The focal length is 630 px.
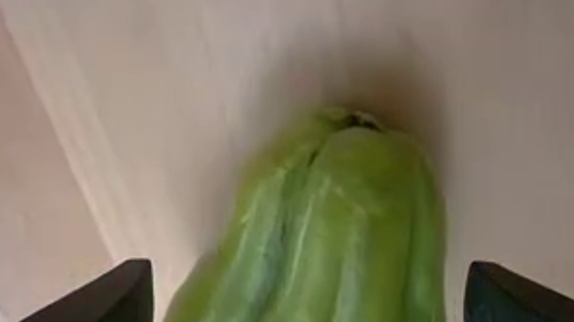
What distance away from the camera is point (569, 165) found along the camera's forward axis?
0.161 metres

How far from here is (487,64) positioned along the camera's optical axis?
14.8 cm

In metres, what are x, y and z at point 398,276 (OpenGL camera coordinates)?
(0.023, -0.024, -0.133)

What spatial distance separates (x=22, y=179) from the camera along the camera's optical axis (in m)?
0.176

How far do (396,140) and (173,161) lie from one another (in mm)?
64

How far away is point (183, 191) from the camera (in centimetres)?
17.4

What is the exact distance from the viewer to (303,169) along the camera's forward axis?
0.131 metres

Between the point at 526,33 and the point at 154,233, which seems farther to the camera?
the point at 154,233

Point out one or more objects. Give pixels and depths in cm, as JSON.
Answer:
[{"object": "green pepper", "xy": [311, 309], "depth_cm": 13.0}]

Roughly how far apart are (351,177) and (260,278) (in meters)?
0.029

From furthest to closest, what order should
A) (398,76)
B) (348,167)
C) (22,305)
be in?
(22,305) → (398,76) → (348,167)

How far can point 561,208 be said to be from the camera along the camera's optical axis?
0.168 meters

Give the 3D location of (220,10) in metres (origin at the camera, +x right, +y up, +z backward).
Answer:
(-0.016, 0.034, -0.145)

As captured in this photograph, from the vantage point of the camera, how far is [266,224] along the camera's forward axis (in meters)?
0.133

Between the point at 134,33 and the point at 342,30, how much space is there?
0.049 metres

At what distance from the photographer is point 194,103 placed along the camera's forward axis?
0.520 feet

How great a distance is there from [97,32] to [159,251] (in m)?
0.070

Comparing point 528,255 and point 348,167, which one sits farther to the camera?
point 528,255
